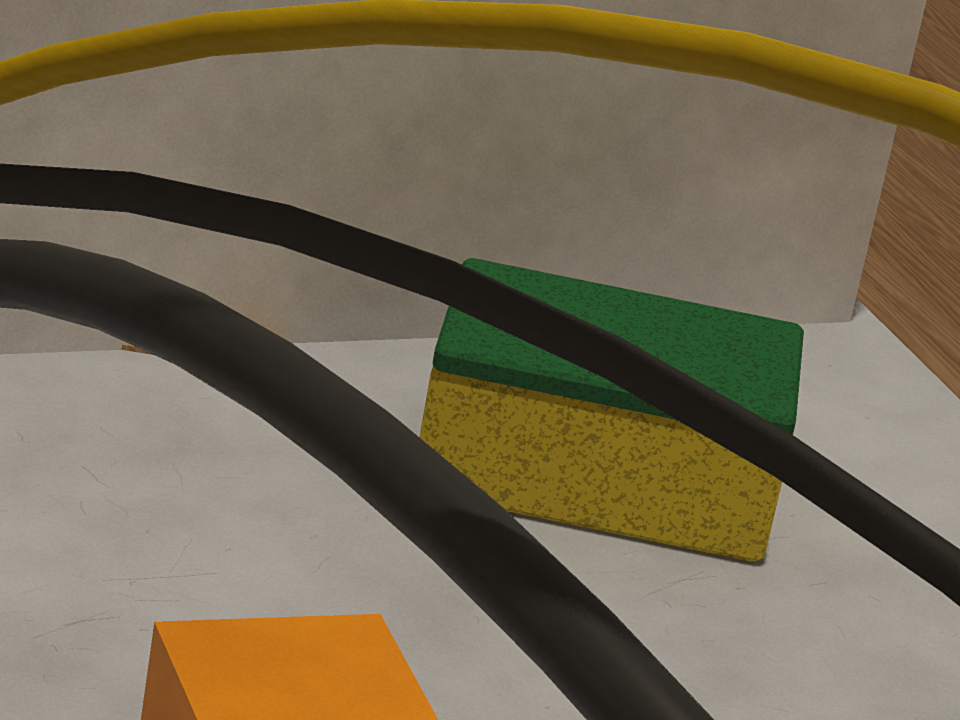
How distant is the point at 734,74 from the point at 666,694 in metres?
0.08

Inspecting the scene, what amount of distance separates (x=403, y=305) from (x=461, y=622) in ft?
0.47

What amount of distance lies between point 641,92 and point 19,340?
178mm

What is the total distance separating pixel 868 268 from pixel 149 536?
2.19 m

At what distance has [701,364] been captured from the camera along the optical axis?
32.13 inches

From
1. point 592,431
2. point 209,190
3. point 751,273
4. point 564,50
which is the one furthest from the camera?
point 751,273

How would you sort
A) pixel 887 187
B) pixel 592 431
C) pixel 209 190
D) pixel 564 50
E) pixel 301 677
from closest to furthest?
1. pixel 564 50
2. pixel 209 190
3. pixel 301 677
4. pixel 592 431
5. pixel 887 187

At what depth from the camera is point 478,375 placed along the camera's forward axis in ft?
2.63

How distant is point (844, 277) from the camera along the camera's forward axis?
3.092 ft

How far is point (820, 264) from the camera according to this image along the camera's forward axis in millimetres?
937

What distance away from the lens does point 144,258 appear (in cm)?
85.1

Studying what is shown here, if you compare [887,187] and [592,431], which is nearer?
[592,431]

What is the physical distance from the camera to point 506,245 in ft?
2.93

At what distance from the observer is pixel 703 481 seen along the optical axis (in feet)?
2.64

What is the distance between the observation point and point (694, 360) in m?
0.82

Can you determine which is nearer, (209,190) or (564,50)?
(564,50)

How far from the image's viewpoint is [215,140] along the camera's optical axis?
843 millimetres

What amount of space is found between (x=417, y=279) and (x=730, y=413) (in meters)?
0.05

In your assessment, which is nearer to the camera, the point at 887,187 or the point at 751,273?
the point at 751,273

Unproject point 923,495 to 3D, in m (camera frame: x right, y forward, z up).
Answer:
(0.115, 0.862, -0.035)

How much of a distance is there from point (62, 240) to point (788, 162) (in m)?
0.21

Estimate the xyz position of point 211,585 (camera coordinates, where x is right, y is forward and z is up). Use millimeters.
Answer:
(-62, 764, -52)

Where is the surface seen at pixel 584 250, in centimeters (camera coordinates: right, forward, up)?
(2.8, 90.3, 3.0)
